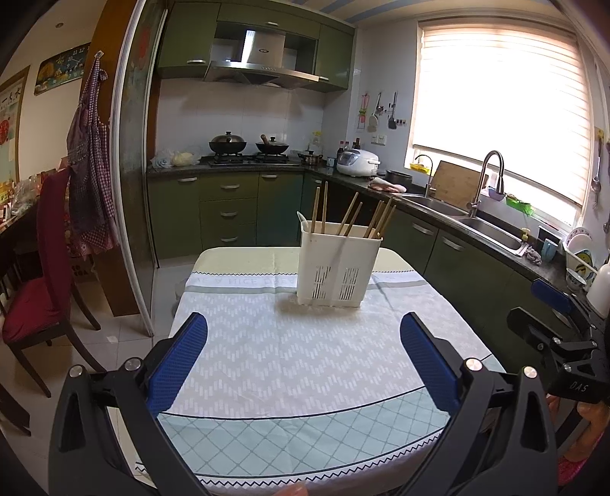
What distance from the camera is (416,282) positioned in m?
0.585

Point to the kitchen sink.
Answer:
(484, 229)

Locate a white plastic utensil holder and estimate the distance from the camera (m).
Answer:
(337, 267), 0.422 m

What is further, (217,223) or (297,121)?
(297,121)

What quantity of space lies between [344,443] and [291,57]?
2778mm

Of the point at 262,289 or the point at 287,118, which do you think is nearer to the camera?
the point at 262,289

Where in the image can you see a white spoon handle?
(303, 219)

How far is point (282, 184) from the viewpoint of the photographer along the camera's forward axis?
1.886m

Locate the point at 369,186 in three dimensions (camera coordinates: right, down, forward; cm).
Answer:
(40.4, -38.9, 135.0)

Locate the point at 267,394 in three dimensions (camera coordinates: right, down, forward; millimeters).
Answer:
(-49, 199, 279)

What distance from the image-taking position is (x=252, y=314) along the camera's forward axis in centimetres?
42.5

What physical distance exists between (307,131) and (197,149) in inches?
45.91

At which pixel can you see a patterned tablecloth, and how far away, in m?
[267, 420], 0.241 m

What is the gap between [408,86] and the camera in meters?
1.407

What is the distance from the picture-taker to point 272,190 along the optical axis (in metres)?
1.874

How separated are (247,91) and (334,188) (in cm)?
135.4

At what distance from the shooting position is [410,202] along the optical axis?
112.8 centimetres

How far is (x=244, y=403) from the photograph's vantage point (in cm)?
26.0

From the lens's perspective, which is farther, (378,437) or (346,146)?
(346,146)

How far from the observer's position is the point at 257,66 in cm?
141.6

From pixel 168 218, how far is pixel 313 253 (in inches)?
62.21

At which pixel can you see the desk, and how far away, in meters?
[290, 355], 0.349 meters
